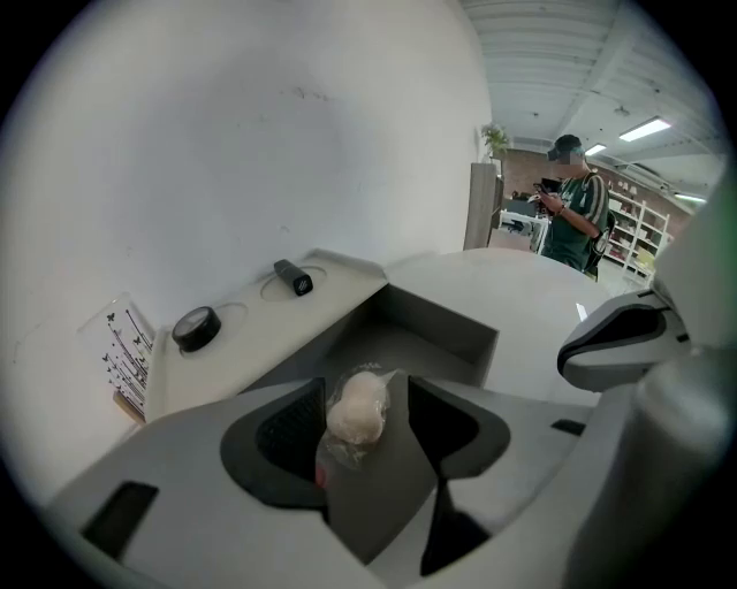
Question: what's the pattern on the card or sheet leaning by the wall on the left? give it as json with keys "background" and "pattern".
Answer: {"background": "white", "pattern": "dark butterfly-like shapes with thin stems or lines"}

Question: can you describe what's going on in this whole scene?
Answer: a gripper with black-tipped jaws is positioned around a pale item in clear plastic, above a dark grey open bin. a light tray with two small dark objects sits beside the bin against a white wall. in the background, someone in a cap and a green top stands in a room with shelves and ceiling lights.

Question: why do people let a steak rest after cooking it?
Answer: resting helps the meat hold on to its juices so less runs out when you slice it.

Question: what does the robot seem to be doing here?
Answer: handling a plastic-wrapped item at the bin

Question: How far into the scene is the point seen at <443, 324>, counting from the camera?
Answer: Approximately 16.4cm.

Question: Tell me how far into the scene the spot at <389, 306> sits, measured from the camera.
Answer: Maybe 20.5cm.

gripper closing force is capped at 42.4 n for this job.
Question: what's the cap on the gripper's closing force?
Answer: 42.4 n

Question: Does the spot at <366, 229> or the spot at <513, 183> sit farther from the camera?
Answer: It's the spot at <513, 183>.

